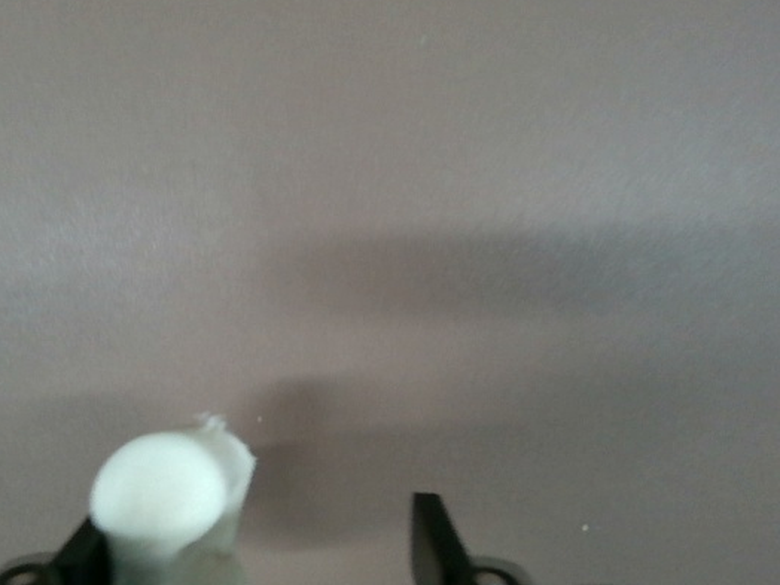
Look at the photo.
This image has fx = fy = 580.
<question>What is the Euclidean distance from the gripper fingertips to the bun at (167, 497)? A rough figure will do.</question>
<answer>0.05 m.</answer>
